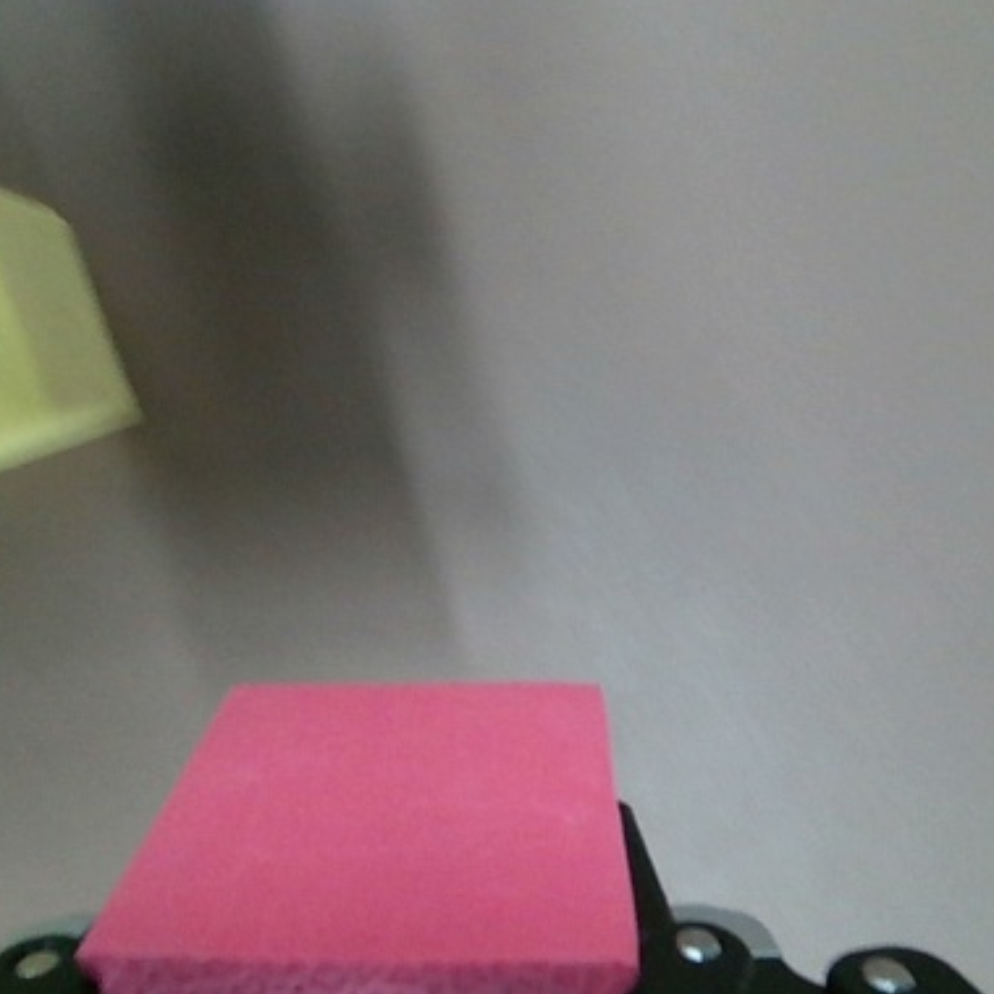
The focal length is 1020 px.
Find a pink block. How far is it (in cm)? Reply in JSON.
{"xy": [371, 900], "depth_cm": 12.0}
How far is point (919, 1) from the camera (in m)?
0.28
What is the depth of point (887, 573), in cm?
29.4
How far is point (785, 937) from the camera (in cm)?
30.3
